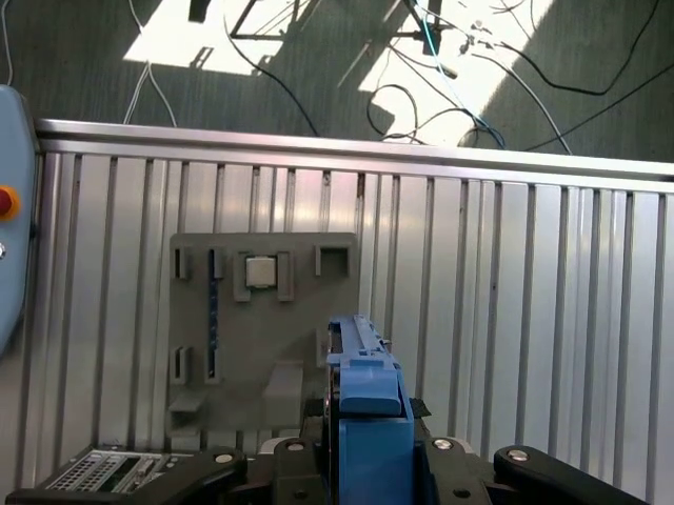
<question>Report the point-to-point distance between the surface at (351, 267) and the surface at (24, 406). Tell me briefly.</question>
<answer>I get 0.393m.</answer>
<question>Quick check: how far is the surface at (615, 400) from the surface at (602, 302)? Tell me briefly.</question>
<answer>Roughly 0.116m in a straight line.</answer>
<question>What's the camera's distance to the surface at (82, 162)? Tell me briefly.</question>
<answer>Around 0.465m.</answer>
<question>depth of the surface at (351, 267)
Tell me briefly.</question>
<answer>Close to 0.437m.</answer>
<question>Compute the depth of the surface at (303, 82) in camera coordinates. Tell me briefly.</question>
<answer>Looks like 1.317m.</answer>
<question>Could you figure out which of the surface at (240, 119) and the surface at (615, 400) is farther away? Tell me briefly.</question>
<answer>The surface at (240, 119) is more distant.</answer>
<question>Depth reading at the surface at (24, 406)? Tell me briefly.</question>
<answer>The depth is 0.458m.</answer>
